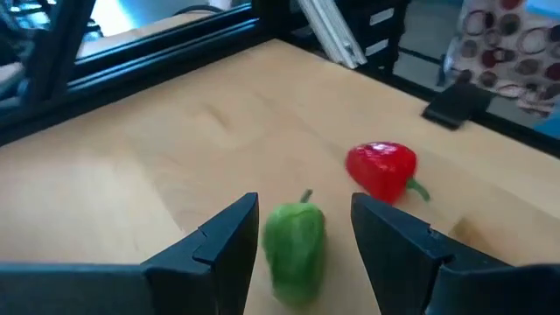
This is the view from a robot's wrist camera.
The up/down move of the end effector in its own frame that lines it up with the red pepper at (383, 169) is 7 millimetres up.
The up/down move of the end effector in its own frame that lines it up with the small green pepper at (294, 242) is 4 millimetres down.
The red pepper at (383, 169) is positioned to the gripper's right.
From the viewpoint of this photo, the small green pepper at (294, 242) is 97 millimetres away.
